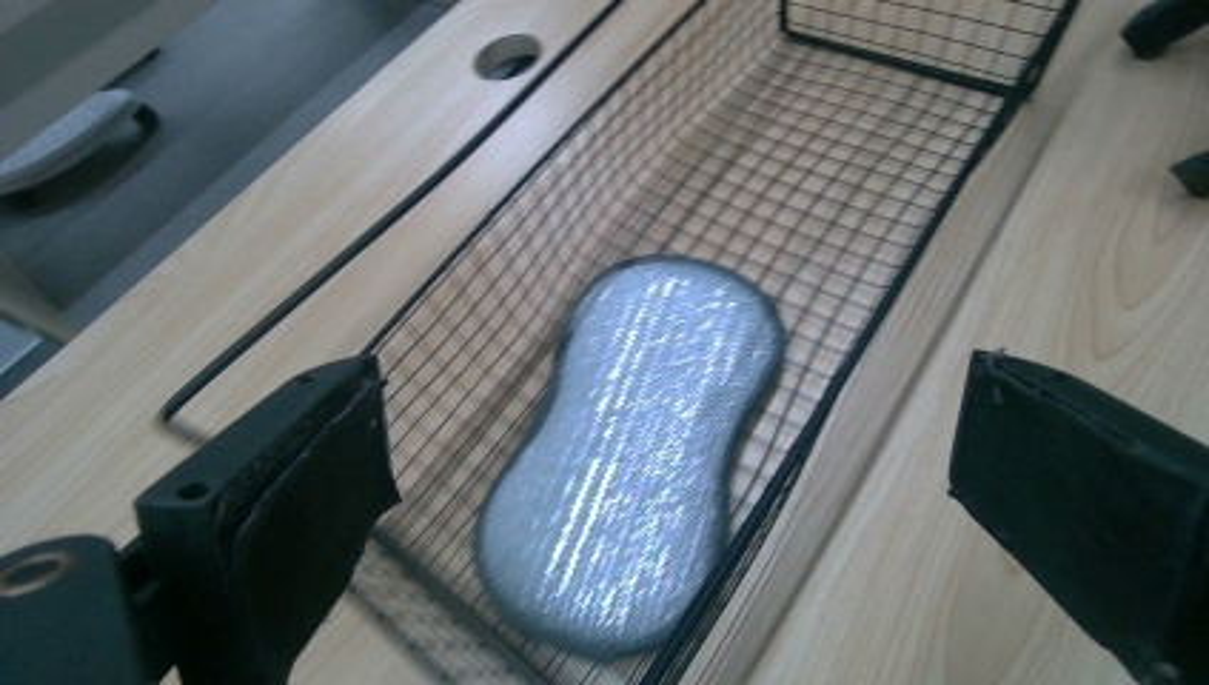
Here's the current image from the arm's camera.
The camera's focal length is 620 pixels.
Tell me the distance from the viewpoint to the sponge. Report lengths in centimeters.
Around 24.8cm

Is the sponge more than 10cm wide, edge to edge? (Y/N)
N

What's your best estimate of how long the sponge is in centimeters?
Around 16.9cm

